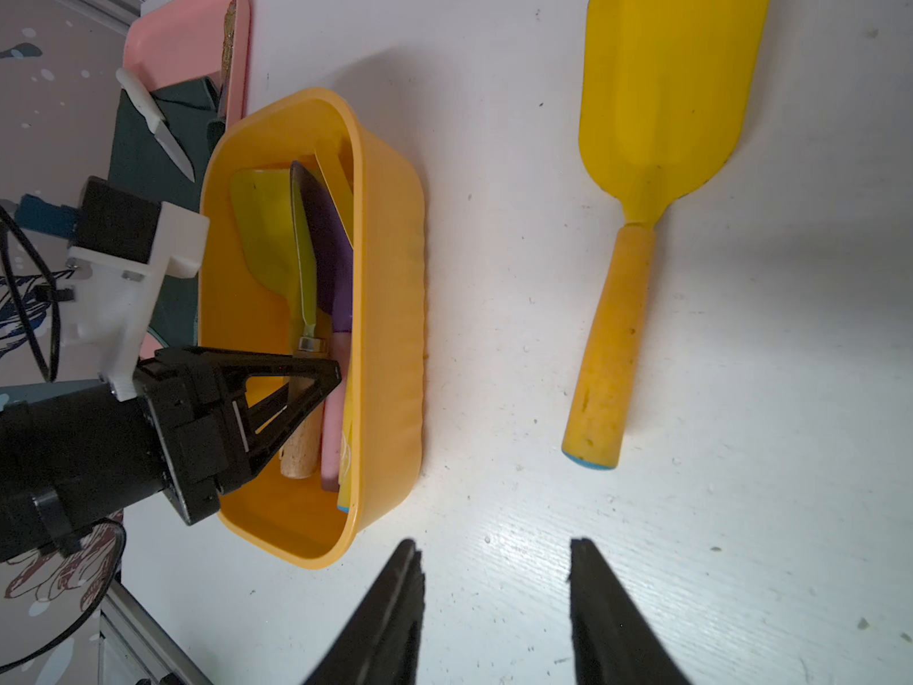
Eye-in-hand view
### My fingers vs the big yellow shovel near (670, 53): how far apart, left to right? Use cm.
Approximately 7.7 centimetres to the right.

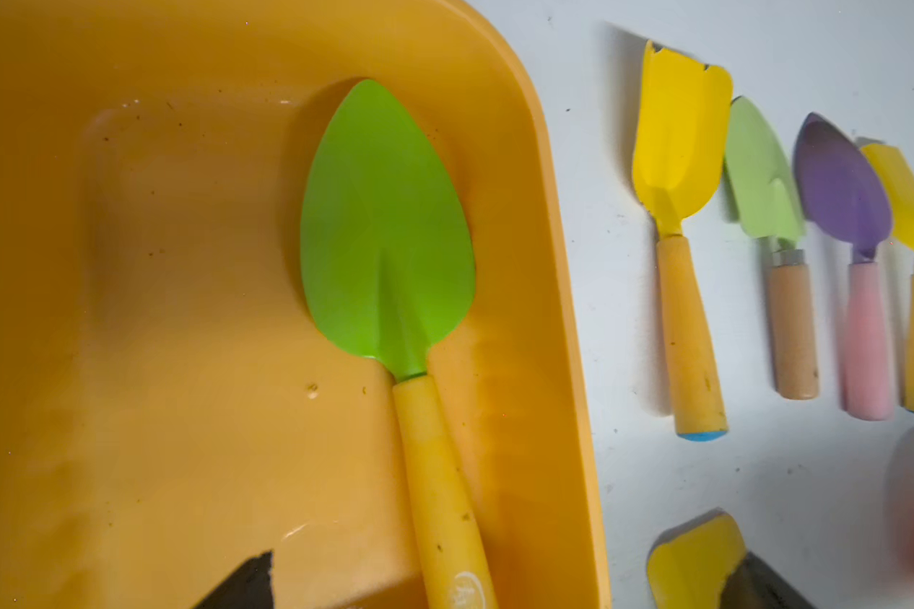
### My fingers vs the green pointed shovel near (384, 228): how far apart, left to right? Use cm.
Approximately 4.7 centimetres to the left.

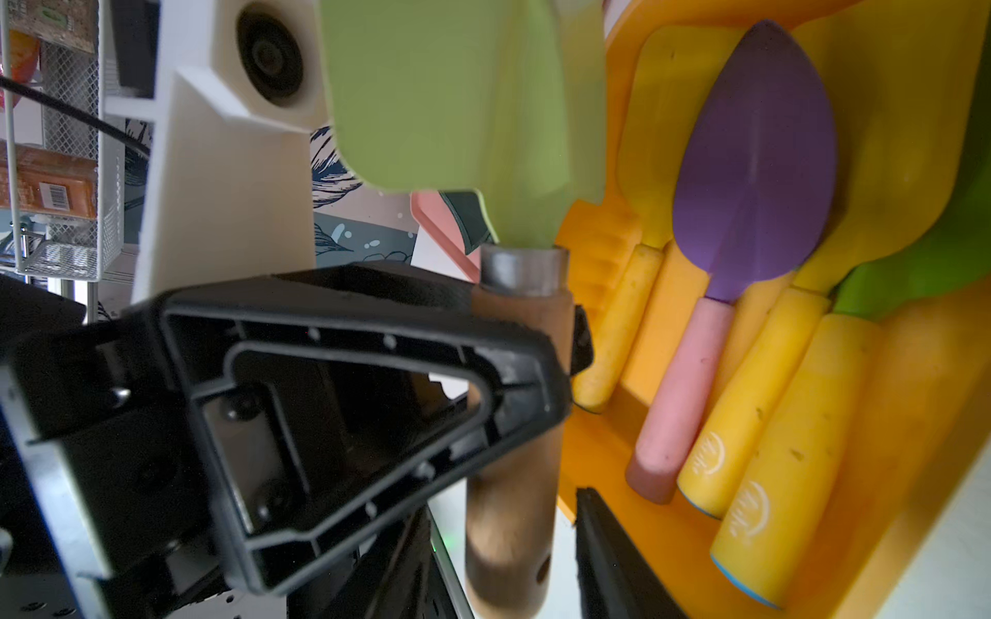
### My fingers vs the bright green blade near (466, 86): how far apart, left to right? Use cm.
Approximately 0.6 centimetres to the left.

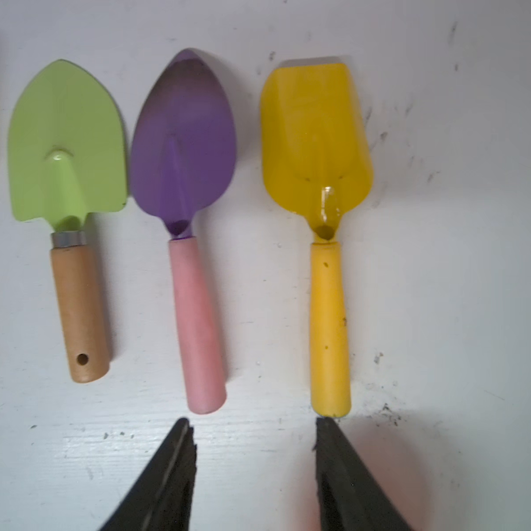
### My fingers vs the wooden handle near (75, 271): how far apart, left to right? Use cm.
Approximately 10.6 centimetres to the left.

